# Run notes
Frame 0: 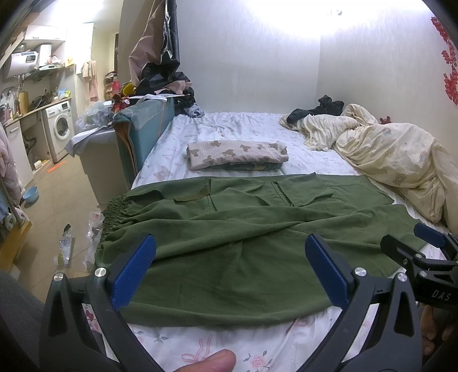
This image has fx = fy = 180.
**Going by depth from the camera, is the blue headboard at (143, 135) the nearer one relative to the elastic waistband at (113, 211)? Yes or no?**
no

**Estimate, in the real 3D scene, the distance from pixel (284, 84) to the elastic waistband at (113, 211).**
~182.6 cm

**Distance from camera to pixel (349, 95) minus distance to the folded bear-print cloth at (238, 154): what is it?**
~56.8 cm

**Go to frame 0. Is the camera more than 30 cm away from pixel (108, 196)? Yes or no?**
yes

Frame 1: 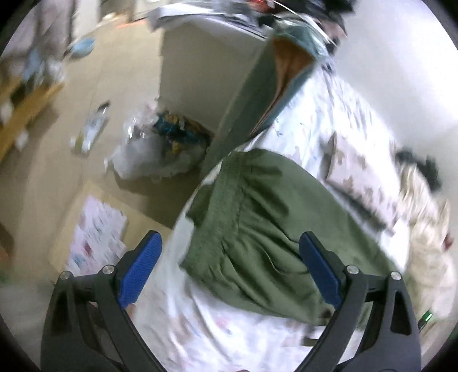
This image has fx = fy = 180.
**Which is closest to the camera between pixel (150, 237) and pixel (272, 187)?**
pixel (150, 237)

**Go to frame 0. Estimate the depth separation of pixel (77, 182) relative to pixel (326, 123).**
~28.5 cm

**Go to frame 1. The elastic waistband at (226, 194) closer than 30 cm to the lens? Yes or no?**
yes

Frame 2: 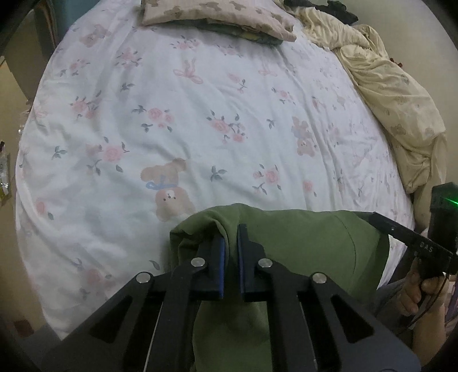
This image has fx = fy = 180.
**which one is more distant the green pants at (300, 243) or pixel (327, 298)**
the green pants at (300, 243)

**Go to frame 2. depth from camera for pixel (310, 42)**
~46.6 cm

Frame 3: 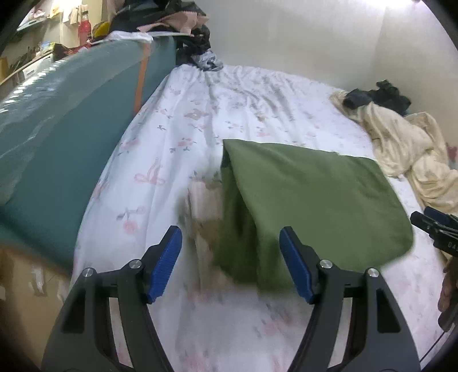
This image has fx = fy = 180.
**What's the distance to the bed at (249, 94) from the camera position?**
~58.8 cm

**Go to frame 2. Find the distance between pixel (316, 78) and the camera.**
~36.1 cm

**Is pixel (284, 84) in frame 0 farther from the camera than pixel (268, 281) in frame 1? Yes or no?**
yes

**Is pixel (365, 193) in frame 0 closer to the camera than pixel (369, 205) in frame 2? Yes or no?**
no

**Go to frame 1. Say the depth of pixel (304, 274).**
~23.3 cm

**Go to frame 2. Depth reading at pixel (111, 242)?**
~13.3 cm

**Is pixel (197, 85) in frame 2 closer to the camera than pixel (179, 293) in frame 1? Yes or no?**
no

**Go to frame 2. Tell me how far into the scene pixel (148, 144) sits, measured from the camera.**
~17.3 cm

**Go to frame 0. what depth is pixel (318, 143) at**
~88.8 cm

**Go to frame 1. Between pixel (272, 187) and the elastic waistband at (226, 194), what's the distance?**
~6.1 cm

